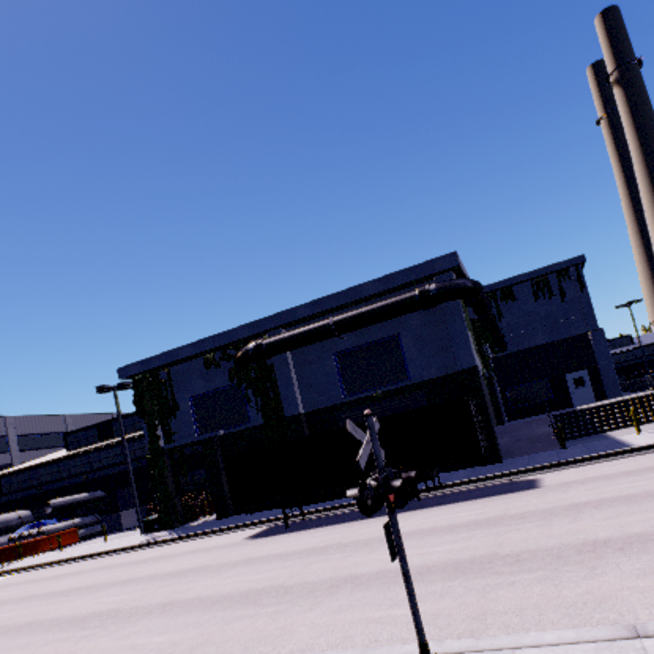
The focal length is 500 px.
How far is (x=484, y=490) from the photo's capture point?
17.9 metres

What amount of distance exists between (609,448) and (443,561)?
13.2 m

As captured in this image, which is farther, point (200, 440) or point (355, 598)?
point (200, 440)

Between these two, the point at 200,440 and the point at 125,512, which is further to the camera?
the point at 125,512

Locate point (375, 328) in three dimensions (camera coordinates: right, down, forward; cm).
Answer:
(272, 25, 2762)

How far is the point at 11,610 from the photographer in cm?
1649

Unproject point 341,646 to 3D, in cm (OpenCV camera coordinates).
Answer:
(21, 468, 677)

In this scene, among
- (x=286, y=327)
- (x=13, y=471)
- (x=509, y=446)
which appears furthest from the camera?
(x=13, y=471)

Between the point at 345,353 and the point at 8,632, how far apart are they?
1919 centimetres

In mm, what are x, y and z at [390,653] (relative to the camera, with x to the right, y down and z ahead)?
(759, 3930, 5543)

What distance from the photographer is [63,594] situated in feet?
56.3

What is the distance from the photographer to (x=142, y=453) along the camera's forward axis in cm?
4385

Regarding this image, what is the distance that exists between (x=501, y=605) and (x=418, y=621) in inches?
97.3

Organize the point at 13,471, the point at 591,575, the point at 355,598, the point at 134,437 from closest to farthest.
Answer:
the point at 591,575
the point at 355,598
the point at 134,437
the point at 13,471

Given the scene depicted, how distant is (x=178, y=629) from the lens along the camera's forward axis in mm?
9597

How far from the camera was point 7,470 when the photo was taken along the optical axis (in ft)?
173

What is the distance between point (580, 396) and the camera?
3534 cm

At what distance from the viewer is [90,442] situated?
50.2m

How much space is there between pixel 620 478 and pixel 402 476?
1187 cm

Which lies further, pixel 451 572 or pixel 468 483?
pixel 468 483

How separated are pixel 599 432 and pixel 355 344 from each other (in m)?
14.4

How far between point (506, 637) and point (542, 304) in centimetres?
5187

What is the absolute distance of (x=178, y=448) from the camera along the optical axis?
33.4m
